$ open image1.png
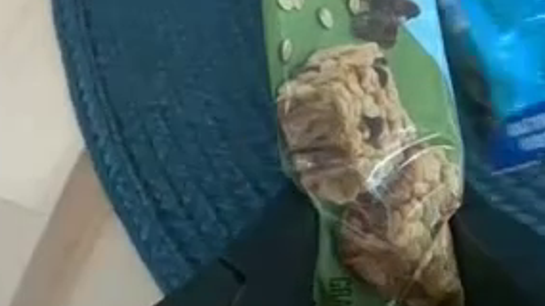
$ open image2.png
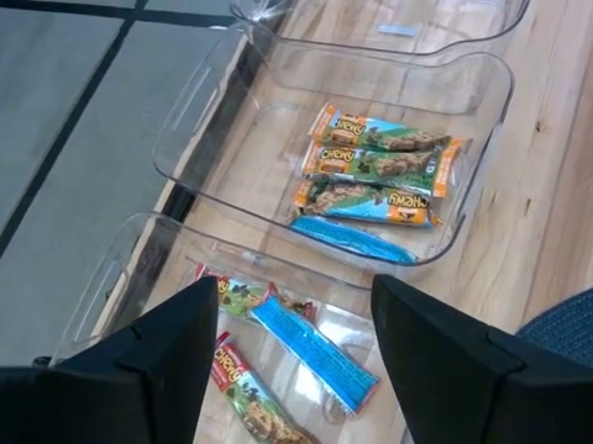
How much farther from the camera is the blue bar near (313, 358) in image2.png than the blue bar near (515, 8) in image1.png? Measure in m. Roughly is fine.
0.20 meters
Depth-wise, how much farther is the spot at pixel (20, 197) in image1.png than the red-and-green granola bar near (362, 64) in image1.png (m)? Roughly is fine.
0.05 meters
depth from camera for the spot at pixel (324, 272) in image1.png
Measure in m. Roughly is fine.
0.09 meters
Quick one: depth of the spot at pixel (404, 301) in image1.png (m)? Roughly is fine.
0.09 meters
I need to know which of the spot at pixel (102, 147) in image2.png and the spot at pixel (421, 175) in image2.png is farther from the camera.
the spot at pixel (102, 147) in image2.png
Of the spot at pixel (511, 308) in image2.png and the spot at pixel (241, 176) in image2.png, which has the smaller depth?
the spot at pixel (511, 308) in image2.png
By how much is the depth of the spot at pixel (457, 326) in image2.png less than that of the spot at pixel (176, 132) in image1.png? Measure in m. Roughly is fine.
0.07 meters
